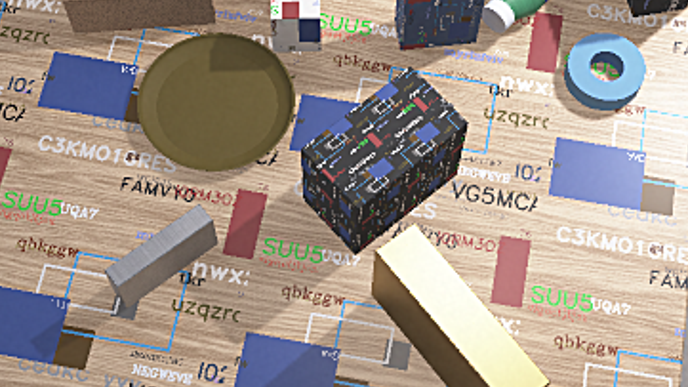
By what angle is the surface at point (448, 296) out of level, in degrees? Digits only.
0
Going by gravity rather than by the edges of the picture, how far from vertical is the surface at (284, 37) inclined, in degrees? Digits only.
0
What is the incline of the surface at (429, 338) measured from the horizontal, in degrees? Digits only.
90
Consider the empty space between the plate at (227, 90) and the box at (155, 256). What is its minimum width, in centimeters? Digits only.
5
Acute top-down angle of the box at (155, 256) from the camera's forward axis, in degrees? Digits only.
50
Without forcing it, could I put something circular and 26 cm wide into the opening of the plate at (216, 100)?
no
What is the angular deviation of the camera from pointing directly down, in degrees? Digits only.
26
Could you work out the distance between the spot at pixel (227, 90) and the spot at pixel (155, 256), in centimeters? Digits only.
20
